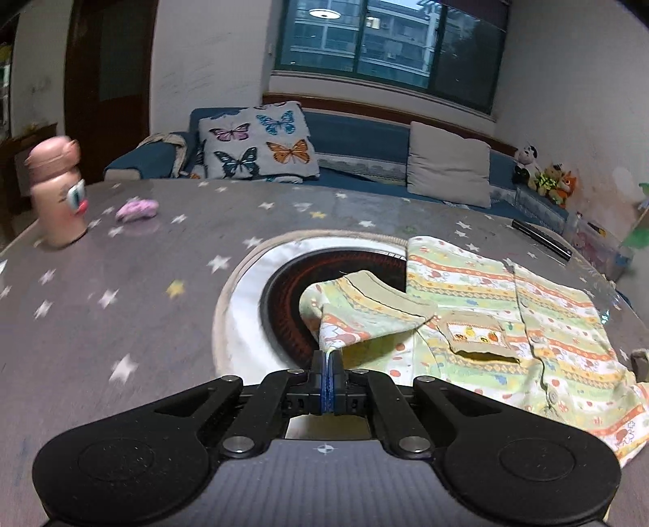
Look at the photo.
- How much distance lies between the pink cloth scrap at (136, 209) and the grey star-patterned table at (154, 292), point to point? No need to be exact. Don't use digits.
- nineteen centimetres
- How long would a straight line from point (240, 100) to point (430, 229) be? No need to be exact. Don't use digits.
- one hundred seventy-three centimetres
- depth of the grey star-patterned table at (154, 292)
No need to be exact. Don't use digits.
- twenty-seven centimetres
- Roughly how far is point (445, 392) from point (381, 51) in the actual scene? No need to be exact. Don't use digits.
- two hundred eighty-five centimetres
- does point (240, 100) sit further than 80 centimetres away from the lens
- yes
- How much distance separates the camera from the pink cloth scrap at (136, 209)? No need to be exact. Don't use digits.
- thirty-seven centimetres
- Can you tell me whether point (199, 73) or point (430, 229) is closer to the camera?
- point (430, 229)
